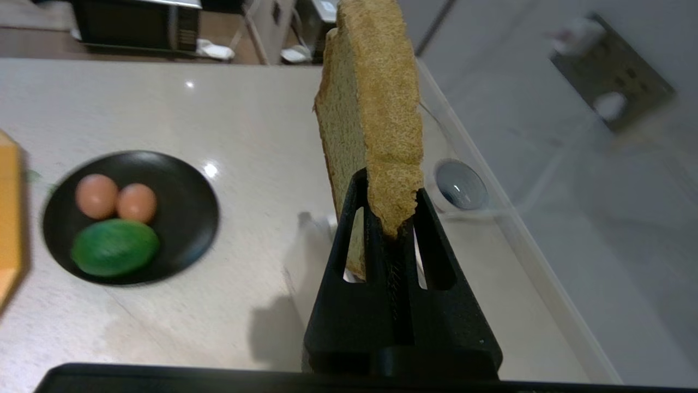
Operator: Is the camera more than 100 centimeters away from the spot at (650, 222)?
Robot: No
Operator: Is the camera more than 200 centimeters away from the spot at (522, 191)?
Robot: No
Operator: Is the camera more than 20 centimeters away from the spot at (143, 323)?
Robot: Yes
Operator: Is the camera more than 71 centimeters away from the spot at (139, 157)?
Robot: No
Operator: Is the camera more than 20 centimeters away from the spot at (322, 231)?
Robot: Yes
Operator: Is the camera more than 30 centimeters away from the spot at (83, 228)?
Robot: Yes
